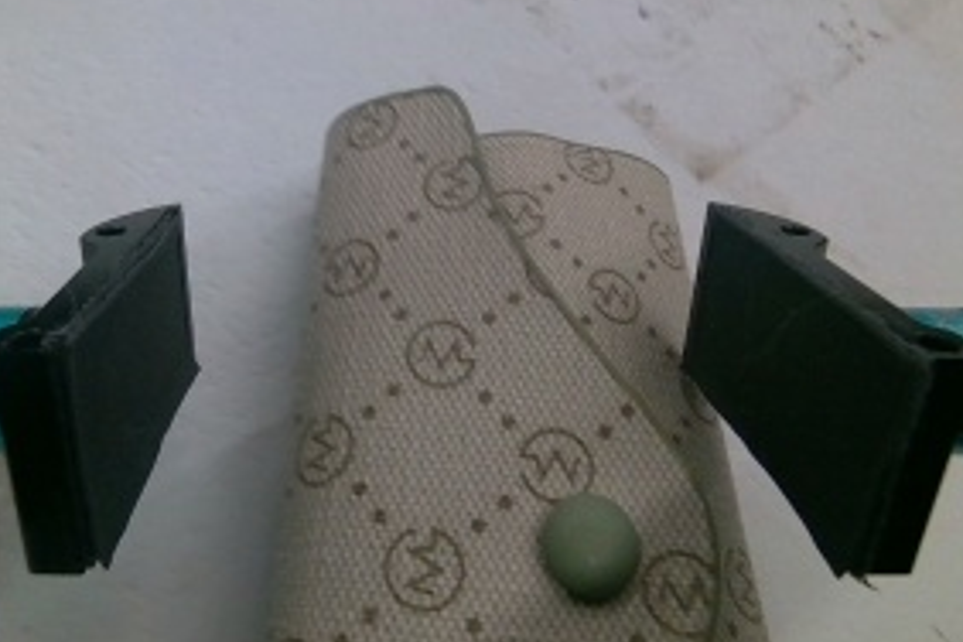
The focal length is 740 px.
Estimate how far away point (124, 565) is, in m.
0.103
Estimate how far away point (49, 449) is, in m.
0.067
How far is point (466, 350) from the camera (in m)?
0.102
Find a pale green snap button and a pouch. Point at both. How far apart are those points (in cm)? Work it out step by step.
Pale green snap button: pixel (589, 548), depth ≈ 8.8 cm
Pouch: pixel (472, 384), depth ≈ 10.0 cm
Difference in the image plane ≈ 2.1 cm
Depth difference = 10.0 - 8.8 = 1.2 cm
Total distance = √(difference in the image plane² + depth difference²) = √(2.1² + 1.2²) = 2.4 cm
